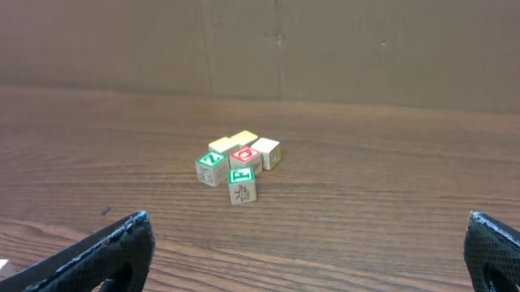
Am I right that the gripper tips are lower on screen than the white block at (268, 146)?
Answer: Yes.
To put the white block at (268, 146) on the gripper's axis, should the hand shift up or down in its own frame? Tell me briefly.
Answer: The gripper should go down.
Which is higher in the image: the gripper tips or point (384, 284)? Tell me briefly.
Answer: The gripper tips are higher in the image.
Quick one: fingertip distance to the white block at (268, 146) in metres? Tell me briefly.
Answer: 0.34 m.
